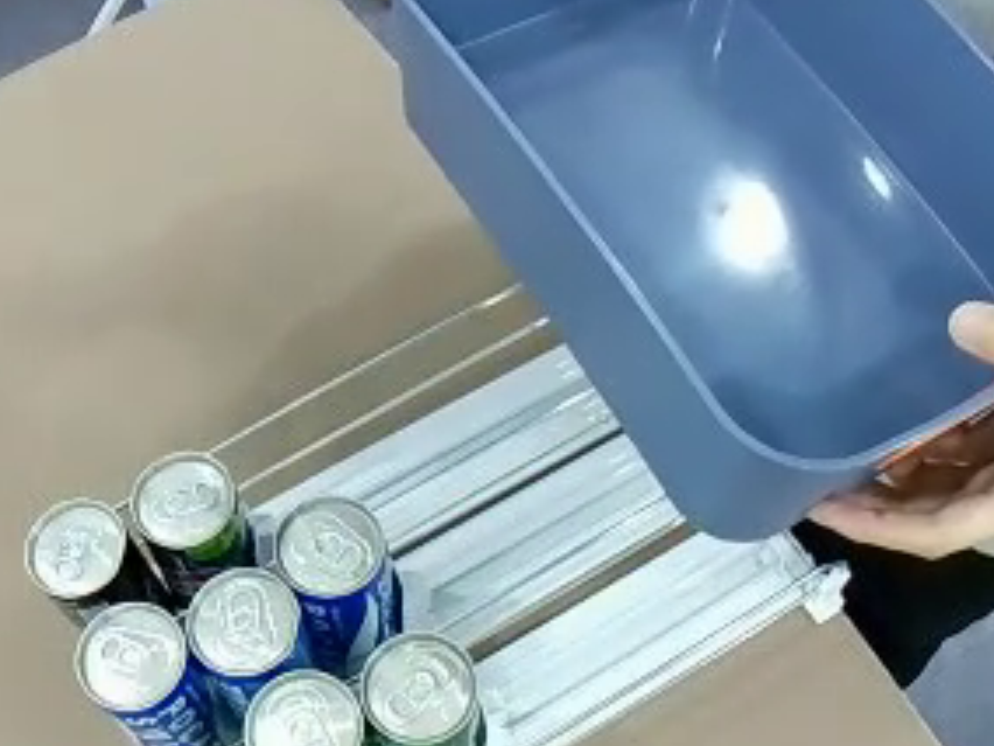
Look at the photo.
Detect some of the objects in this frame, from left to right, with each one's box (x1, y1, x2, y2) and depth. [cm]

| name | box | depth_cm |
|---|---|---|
| green soda can | [130, 452, 256, 606] | 60.3 |
| blue soda can | [186, 567, 312, 742] | 55.8 |
| blue soda can | [276, 497, 402, 679] | 57.2 |

